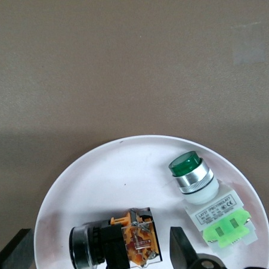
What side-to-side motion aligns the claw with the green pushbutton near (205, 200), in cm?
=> right: 7.3 centimeters
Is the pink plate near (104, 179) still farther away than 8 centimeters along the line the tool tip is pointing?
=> no
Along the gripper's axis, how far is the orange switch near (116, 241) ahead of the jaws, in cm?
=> 0.5 centimeters
